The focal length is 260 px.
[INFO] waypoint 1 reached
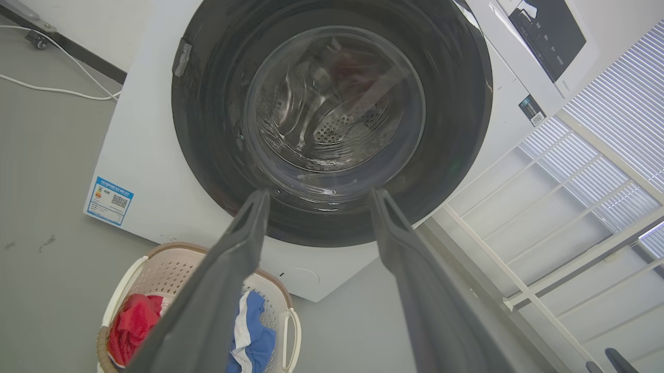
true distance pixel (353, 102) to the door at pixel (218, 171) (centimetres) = 27
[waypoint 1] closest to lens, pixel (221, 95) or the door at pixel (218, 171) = pixel (221, 95)
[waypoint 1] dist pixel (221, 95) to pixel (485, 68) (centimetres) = 39
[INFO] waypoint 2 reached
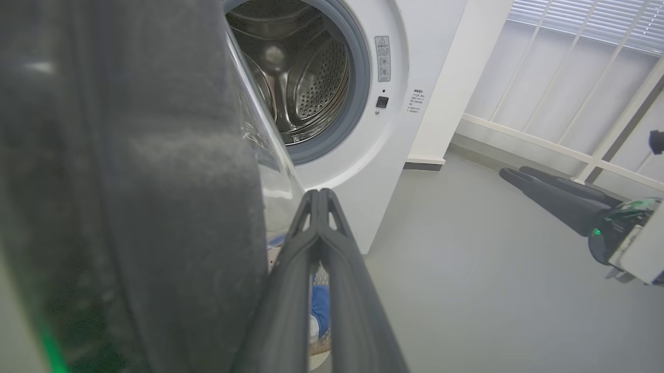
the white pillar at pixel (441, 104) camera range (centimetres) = 124
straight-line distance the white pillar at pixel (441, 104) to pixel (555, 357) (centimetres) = 104
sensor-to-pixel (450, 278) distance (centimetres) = 80
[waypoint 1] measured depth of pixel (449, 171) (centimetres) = 46
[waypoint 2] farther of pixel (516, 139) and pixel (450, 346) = pixel (516, 139)
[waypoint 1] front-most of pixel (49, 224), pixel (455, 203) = pixel (49, 224)
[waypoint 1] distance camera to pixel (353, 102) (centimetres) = 46
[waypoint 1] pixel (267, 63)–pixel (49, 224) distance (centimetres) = 55
